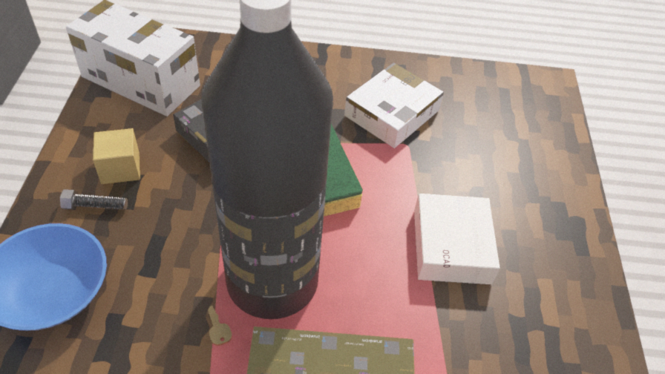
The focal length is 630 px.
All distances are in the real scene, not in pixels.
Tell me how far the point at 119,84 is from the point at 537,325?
1.728 feet

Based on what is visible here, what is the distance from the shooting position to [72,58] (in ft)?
6.34

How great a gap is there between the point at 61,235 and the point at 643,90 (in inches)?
75.01

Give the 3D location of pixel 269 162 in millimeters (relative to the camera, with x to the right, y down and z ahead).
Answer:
(-41, -16, 409)

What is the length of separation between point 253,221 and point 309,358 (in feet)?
0.48

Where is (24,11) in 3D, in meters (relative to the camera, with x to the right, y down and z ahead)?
(-0.902, -0.514, 1.845)

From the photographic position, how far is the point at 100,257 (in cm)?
57.6

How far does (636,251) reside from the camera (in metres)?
1.59

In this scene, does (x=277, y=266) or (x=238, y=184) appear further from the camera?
(x=277, y=266)

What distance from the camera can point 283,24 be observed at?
14.43 inches

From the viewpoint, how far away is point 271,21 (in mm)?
360

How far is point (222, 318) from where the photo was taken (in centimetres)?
57.1

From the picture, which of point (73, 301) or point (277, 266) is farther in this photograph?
point (73, 301)

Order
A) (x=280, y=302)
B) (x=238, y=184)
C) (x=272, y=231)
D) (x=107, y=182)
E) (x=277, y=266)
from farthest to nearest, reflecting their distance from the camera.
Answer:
(x=107, y=182)
(x=280, y=302)
(x=277, y=266)
(x=272, y=231)
(x=238, y=184)

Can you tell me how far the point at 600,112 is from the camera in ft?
6.30

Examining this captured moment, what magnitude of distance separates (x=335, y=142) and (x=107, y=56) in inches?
10.80

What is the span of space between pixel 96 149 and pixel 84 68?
0.524 ft

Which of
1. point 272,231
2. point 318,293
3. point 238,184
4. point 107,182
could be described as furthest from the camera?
point 107,182

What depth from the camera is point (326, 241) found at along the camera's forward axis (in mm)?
632

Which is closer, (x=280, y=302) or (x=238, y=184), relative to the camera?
(x=238, y=184)

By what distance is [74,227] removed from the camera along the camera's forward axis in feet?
1.94

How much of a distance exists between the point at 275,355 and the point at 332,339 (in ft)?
0.17

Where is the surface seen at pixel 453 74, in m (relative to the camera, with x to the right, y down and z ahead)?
(0.155, -0.145, 0.810)
